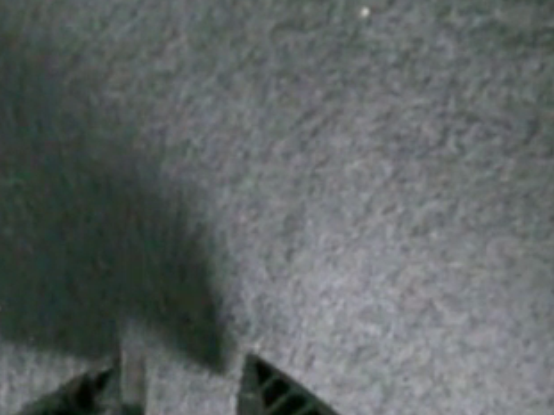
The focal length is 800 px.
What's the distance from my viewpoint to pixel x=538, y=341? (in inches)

5.4

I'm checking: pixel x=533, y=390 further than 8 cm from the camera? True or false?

true

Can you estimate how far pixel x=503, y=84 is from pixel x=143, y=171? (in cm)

5.8

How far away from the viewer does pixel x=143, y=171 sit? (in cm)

12.9

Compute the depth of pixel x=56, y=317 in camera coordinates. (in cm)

13.0

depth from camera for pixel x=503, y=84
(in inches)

5.2

